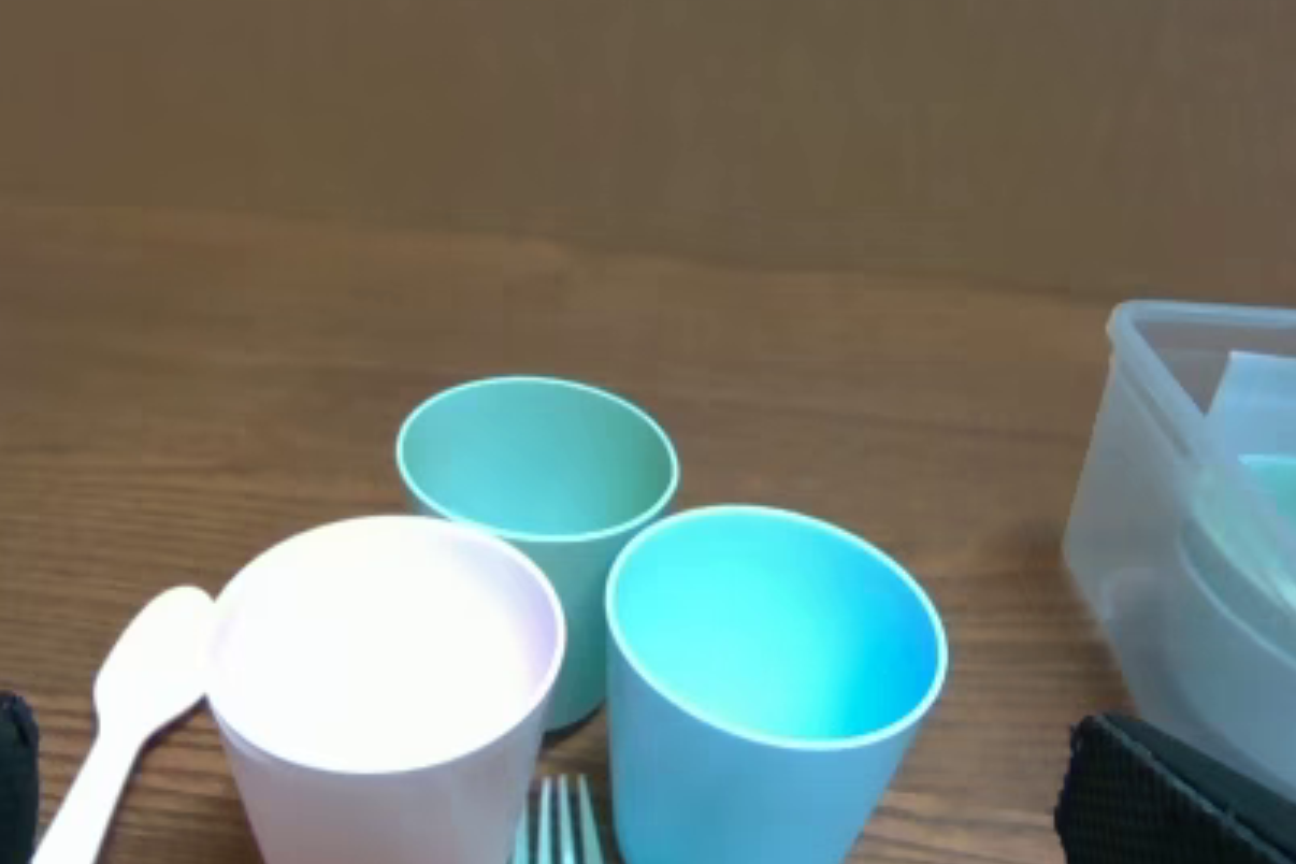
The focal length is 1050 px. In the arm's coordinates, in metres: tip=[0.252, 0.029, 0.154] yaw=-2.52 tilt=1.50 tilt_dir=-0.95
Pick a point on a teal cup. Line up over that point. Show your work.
Teal cup: pixel (536, 459)
Going straight down, the gripper lands: below the picture
Error right in the picture ≈ 0.001 m
Error up in the picture ≈ 0.201 m
Picture right, in the arm's axes = (cos(yaw), sin(yaw)) = (cos(-2.52), sin(-2.52)) = (-0.813, -0.582)
Picture up, in the arm's axes = (-sin(yaw), cos(yaw)) = (0.582, -0.813)
Move = error right * picture right + error up * picture up = 0.001 * (-0.813, -0.582) + 0.201 * (0.582, -0.813) = (0.116, -0.164) m
Target = tip + move = (0.252, 0.029) + (0.116, -0.164) = (0.368, -0.135) m
Length of the move = sqrt(0.116^2 + (-0.164)^2) = 0.201 m
Already lined up (within 0.02 m)? 0.201 >= 0.02, so no
